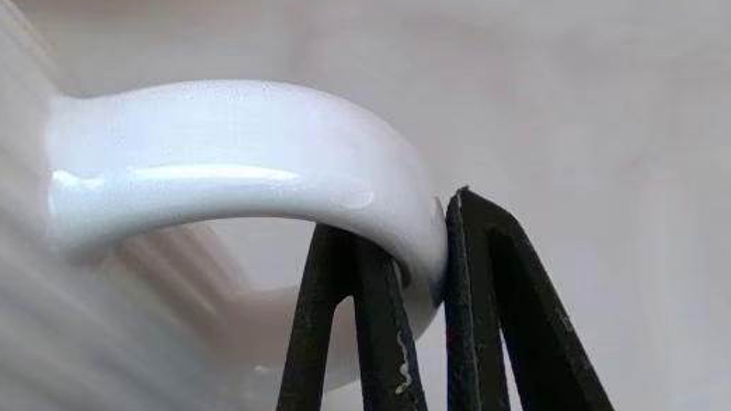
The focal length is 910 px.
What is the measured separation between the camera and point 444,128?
0.217 metres

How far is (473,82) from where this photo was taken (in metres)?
0.223

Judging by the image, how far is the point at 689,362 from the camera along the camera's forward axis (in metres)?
0.194

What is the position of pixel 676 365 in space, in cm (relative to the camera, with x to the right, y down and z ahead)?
(6.7, 3.4, 19.4)

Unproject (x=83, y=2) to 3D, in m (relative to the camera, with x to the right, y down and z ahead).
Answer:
(-0.071, -0.051, 0.228)

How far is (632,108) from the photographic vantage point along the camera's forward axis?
22.2 centimetres

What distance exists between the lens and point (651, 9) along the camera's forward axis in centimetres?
23.5

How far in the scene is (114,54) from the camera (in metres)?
0.222

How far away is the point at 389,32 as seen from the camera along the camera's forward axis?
0.749 ft

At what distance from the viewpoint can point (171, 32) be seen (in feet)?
0.739

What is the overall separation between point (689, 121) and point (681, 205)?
0.076ft

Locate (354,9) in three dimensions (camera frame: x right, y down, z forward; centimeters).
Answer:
(-0.3, -4.9, 23.1)

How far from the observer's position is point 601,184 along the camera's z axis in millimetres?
213

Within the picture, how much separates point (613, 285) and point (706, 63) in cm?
6.6
